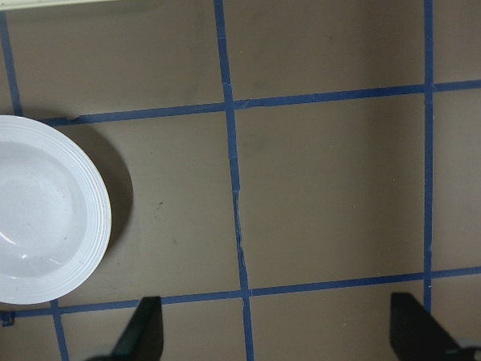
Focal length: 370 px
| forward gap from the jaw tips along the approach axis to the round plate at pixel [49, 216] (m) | 0.293 |
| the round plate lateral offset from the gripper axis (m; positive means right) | -0.252 |
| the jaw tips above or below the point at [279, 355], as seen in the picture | above |
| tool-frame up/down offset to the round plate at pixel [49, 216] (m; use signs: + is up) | -0.028 |
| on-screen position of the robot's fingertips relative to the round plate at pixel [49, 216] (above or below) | below |
